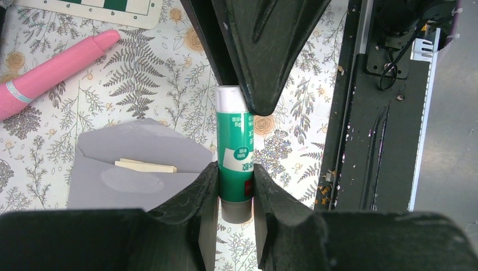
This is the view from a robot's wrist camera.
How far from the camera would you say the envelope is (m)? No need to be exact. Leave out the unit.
0.39
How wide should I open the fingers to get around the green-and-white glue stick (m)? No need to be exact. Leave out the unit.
0.02
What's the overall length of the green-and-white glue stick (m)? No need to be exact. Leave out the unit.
0.07
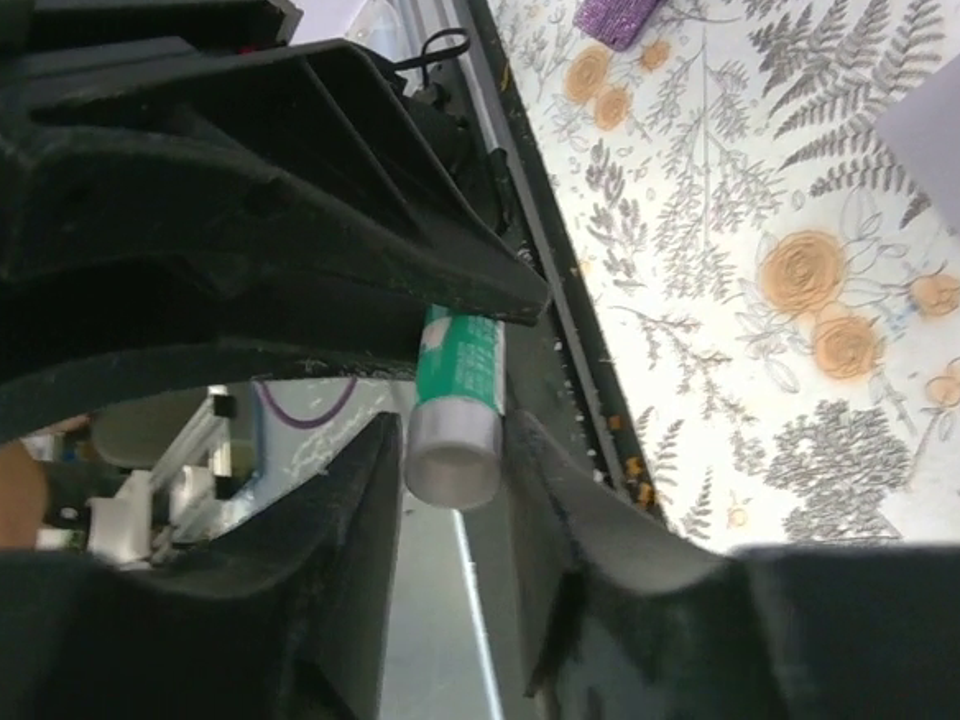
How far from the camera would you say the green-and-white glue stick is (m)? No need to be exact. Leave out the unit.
0.14
